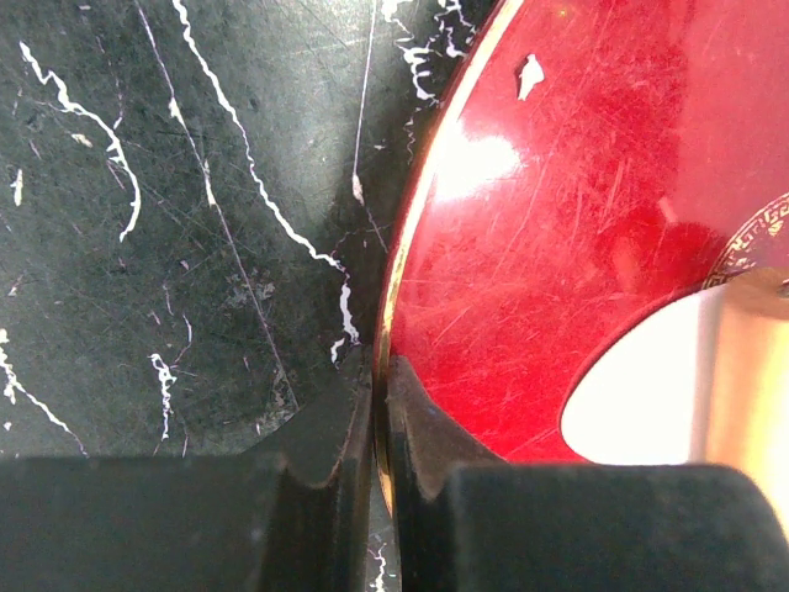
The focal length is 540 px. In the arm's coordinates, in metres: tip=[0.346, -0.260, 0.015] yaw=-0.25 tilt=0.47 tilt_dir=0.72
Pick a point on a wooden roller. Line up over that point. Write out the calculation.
Wooden roller: at (787, 336)
Going straight down, the gripper lands at: (378, 364)
Gap right in the picture ~ 0.112 m
Gap up in the picture ~ 0.007 m
Picture right, in the arm's axes = (cos(yaw), sin(yaw)) = (cos(-0.25), sin(-0.25)) = (0.969, -0.247)
Picture up, in the arm's axes = (-sin(yaw), cos(yaw)) = (0.247, 0.969)
Move = gap right * picture right + gap up * picture up = 0.112 * (0.969, -0.247) + 0.007 * (0.247, 0.969) = (0.110, -0.021) m
Goal = tip + move = (0.346, -0.260) + (0.110, -0.021) = (0.456, -0.281) m
Length of the move = sqrt(0.110**2 + (-0.021)**2) = 0.112 m
Lined up already (within 0.02 m)? 0.112 >= 0.02, so no
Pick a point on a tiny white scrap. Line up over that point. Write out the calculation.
Tiny white scrap: at (533, 77)
Going straight down, the gripper lands at: (378, 364)
Gap right in the picture ~ 0.037 m
Gap up in the picture ~ 0.073 m
Picture right, in the arm's axes = (cos(yaw), sin(yaw)) = (cos(-0.25), sin(-0.25)) = (0.969, -0.247)
Picture up, in the arm's axes = (-sin(yaw), cos(yaw)) = (0.247, 0.969)
Move = gap right * picture right + gap up * picture up = 0.037 * (0.969, -0.247) + 0.073 * (0.247, 0.969) = (0.054, 0.062) m
Goal = tip + move = (0.346, -0.260) + (0.054, 0.062) = (0.400, -0.198) m
Length of the move = sqrt(0.054**2 + 0.062**2) = 0.082 m
Lined up already (within 0.02 m)? 0.082 >= 0.02, so no
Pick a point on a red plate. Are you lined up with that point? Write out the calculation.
Red plate: at (695, 157)
Going straight down, the gripper lands at: (378, 364)
Gap right in the picture ~ 0.090 m
Gap up in the picture ~ 0.052 m
Picture right, in the arm's axes = (cos(yaw), sin(yaw)) = (cos(-0.25), sin(-0.25)) = (0.969, -0.247)
Picture up, in the arm's axes = (-sin(yaw), cos(yaw)) = (0.247, 0.969)
Move = gap right * picture right + gap up * picture up = 0.090 * (0.969, -0.247) + 0.052 * (0.247, 0.969) = (0.100, 0.028) m
Goal = tip + move = (0.346, -0.260) + (0.100, 0.028) = (0.446, -0.232) m
Length of the move = sqrt(0.100**2 + 0.028**2) = 0.104 m
Lined up (within 0.02 m)? 0.104 >= 0.02, so no
